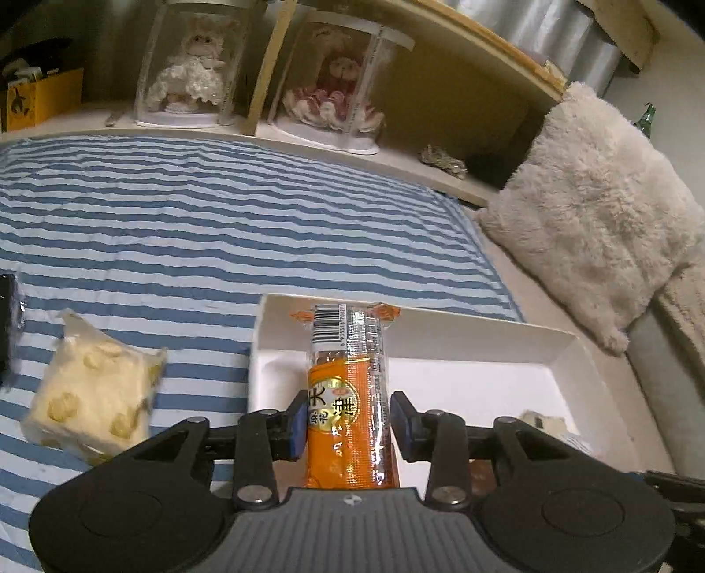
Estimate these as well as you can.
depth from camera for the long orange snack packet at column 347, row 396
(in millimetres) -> 130 mm.
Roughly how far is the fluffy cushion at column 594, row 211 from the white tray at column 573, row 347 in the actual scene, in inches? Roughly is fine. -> 10 in.
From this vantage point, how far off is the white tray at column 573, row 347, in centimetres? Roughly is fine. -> 30 cm.
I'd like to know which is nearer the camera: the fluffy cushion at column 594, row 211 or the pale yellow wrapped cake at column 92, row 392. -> The pale yellow wrapped cake.
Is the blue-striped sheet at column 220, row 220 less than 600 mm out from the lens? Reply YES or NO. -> YES.
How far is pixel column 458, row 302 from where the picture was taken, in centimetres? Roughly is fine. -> 32 cm.
